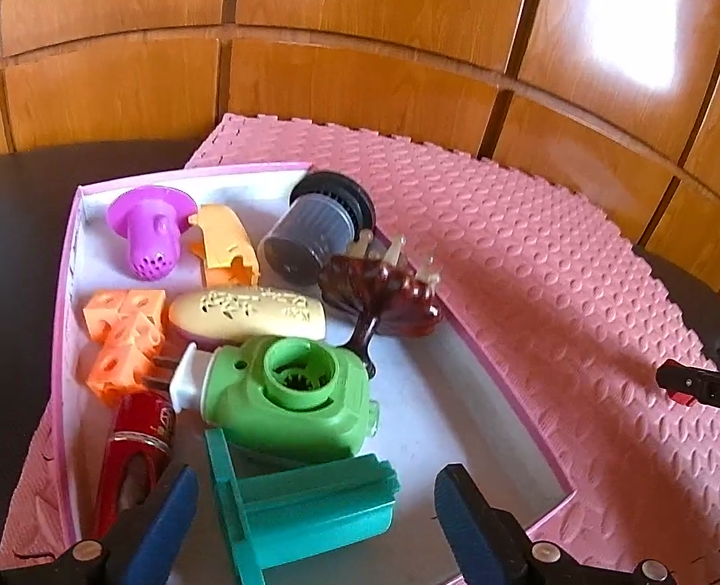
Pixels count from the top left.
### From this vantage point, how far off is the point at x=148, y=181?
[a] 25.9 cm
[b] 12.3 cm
[a] 25.9 cm

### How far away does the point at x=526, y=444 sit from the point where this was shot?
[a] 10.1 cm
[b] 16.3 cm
[b] 16.3 cm

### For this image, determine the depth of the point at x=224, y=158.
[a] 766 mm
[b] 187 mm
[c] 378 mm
[c] 378 mm

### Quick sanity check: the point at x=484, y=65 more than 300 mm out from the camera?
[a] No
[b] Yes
[b] Yes

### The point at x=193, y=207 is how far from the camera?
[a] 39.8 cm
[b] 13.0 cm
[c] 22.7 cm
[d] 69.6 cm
[c] 22.7 cm

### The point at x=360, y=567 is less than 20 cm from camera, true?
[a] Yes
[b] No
[a] Yes

